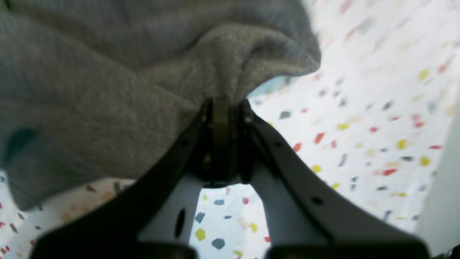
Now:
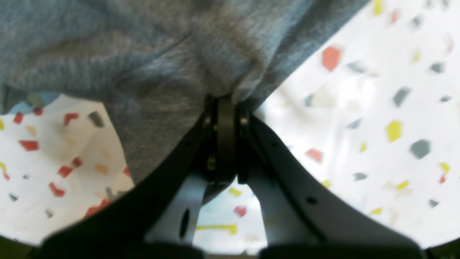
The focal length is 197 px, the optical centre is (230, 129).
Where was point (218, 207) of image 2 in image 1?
out of view
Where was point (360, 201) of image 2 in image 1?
out of view
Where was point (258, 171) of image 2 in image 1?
on the gripper
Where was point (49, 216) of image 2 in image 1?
out of view
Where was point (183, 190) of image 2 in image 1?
on the gripper
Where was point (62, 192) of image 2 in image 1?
out of view
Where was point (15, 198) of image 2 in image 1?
out of view
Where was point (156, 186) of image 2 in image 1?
on the gripper
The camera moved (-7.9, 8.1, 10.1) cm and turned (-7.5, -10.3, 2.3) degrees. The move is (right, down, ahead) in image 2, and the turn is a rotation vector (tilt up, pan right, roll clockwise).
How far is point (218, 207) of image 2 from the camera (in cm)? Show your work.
Match in image 1: out of view, so can't triangulate
Depth ~ 13.6 cm
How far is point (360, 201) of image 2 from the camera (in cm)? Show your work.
Match in image 1: out of view, so can't triangulate
Depth ~ 13.4 cm
